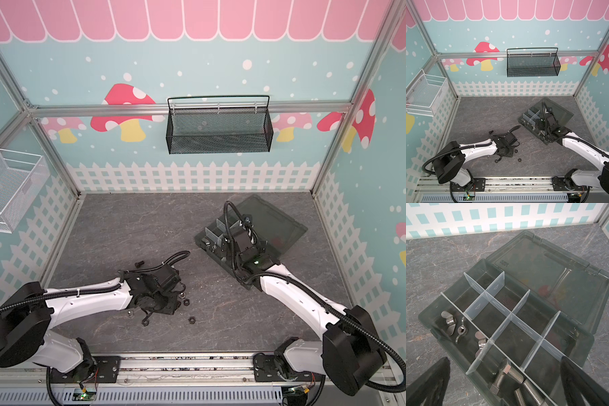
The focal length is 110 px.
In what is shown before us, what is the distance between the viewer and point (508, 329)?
0.878 feet

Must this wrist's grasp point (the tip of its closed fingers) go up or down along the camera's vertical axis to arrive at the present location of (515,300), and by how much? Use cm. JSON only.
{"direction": "up", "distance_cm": 5.8}

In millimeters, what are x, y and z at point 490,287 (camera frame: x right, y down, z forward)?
(-38, -35, 251)

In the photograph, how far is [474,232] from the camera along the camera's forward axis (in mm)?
441

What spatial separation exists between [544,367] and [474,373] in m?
0.140

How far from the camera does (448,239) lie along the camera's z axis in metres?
0.390

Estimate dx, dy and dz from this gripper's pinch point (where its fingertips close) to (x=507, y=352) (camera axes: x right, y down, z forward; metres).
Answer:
(0.003, 0.048, 0.153)

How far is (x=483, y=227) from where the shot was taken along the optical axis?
430mm

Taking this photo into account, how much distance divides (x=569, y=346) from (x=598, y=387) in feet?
0.696

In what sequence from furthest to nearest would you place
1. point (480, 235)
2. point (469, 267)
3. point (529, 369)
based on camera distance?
point (480, 235)
point (469, 267)
point (529, 369)

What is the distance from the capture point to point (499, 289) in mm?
299

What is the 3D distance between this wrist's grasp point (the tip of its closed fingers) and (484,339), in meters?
0.154

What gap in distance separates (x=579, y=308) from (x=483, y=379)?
267 millimetres

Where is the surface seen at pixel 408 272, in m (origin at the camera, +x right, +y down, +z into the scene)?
(-0.302, -0.092, 0.334)

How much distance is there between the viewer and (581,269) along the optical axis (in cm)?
33.5

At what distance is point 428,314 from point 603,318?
0.408 m

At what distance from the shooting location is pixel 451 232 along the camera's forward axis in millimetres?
425

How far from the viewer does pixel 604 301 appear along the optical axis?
0.273m

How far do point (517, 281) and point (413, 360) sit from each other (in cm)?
28.0

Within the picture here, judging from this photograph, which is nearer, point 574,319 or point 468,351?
point 468,351

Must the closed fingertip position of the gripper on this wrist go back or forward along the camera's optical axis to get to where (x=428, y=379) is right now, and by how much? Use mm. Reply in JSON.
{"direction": "back", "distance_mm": 25}

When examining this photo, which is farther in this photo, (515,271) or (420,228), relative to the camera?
(420,228)

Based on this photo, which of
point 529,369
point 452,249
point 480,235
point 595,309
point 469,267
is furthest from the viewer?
point 480,235

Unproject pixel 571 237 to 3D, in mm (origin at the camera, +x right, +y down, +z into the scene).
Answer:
(221, -220, 393)

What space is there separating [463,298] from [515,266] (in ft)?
0.550

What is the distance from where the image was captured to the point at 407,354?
248 millimetres

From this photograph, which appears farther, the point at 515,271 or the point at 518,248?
the point at 518,248
